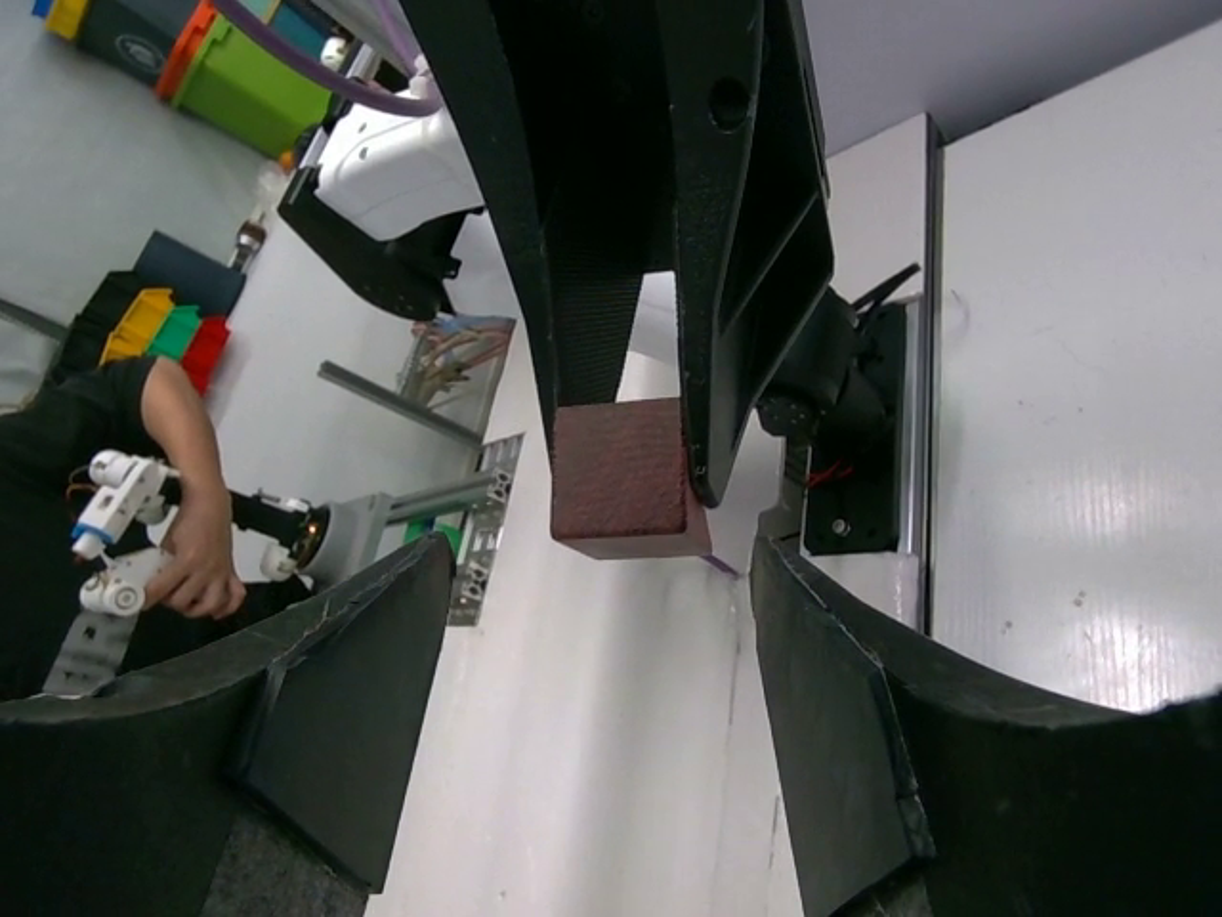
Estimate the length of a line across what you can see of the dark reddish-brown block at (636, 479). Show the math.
True span ≈ 2.9 cm
Edge pixels: (555, 484), (687, 477)
Apparent span = √((687 - 555)² + (484 - 477)²) = 132 px
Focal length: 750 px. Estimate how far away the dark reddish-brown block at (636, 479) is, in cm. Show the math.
Depth = focal length × true span / apparent span = 750 × 2.9 / 132 = 16.5 cm
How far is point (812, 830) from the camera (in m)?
0.097
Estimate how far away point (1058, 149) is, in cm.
54.3
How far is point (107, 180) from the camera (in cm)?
225.7
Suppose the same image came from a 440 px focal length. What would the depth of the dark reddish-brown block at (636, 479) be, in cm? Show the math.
Depth = focal length × true span / apparent span = 440 × 2.9 / 132 = 9.7 cm
